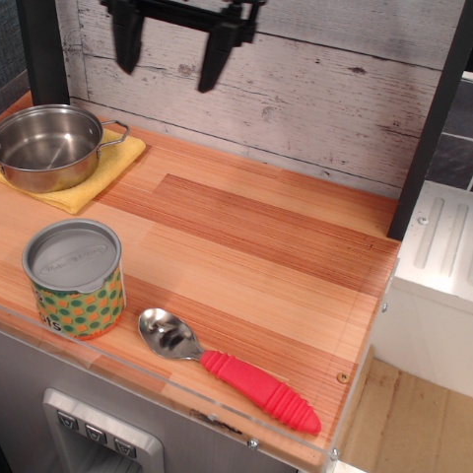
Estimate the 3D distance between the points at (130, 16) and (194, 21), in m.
0.040
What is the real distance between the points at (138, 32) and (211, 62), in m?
0.055
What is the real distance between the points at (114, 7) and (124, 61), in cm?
3.4
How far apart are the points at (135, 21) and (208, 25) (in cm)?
4.6
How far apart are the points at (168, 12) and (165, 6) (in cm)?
0.4
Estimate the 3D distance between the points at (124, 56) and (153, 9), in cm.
3.6
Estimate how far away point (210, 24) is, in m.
0.375
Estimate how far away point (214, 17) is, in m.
0.375
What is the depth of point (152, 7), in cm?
37.6
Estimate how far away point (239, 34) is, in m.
0.375
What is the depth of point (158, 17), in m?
0.379
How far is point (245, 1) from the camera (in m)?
0.358
